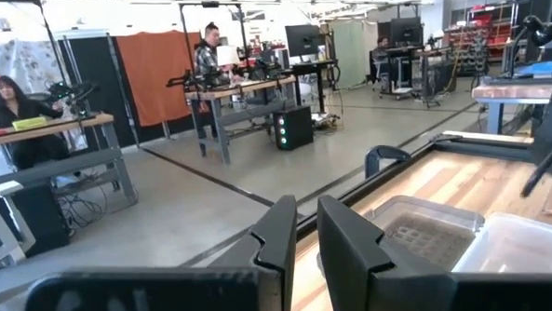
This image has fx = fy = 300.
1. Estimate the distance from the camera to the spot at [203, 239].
around 218 cm
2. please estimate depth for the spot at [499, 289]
around 3 cm
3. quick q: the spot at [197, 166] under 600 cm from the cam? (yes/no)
yes
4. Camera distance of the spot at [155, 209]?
around 277 cm
